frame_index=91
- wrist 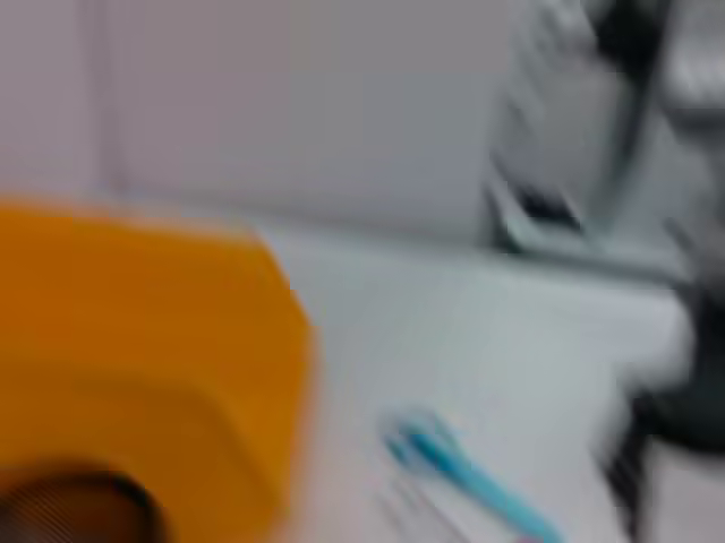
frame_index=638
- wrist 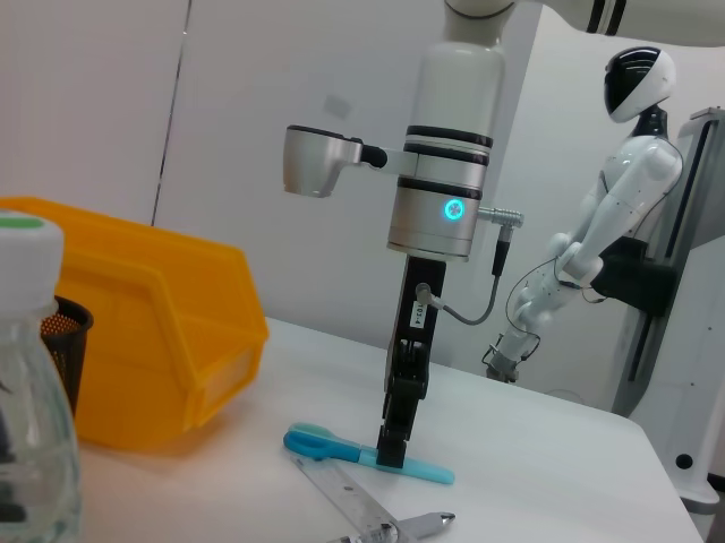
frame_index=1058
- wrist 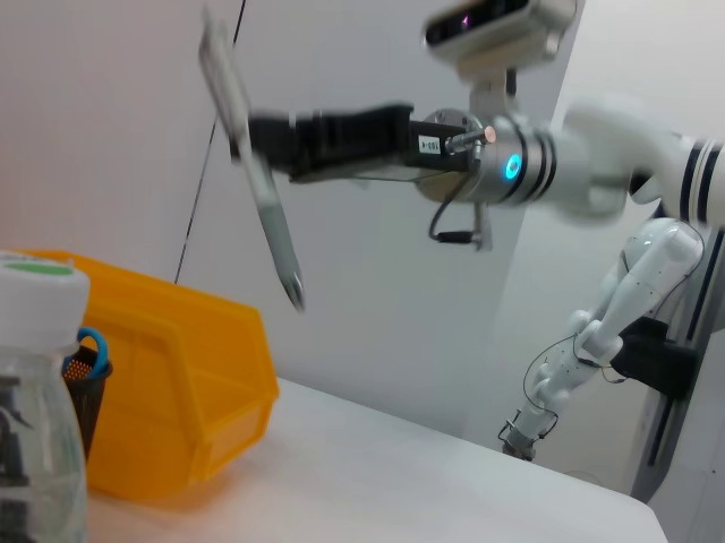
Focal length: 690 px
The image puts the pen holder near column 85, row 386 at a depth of 33 cm.
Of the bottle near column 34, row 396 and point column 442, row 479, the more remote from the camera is point column 442, row 479.
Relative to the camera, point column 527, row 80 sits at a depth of 79 cm.
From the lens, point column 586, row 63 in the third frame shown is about 230 cm away.
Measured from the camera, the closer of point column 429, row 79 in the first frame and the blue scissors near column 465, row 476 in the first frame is the blue scissors near column 465, row 476 in the first frame.
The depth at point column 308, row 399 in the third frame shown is 77 cm.
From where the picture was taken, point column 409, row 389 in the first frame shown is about 46 cm away.
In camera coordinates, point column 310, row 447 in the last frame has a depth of 63 cm.
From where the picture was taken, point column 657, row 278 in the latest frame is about 177 cm away.
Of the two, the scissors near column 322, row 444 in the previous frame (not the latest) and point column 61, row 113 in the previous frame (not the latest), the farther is point column 61, row 113 in the previous frame (not the latest).
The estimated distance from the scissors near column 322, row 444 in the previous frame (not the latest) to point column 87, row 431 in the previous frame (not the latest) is 16 cm.
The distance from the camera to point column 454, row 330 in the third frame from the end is 52 cm.
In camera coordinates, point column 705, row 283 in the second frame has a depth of 179 cm.
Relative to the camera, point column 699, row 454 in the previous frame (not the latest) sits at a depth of 180 cm.
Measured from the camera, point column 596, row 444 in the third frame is 230 cm away.
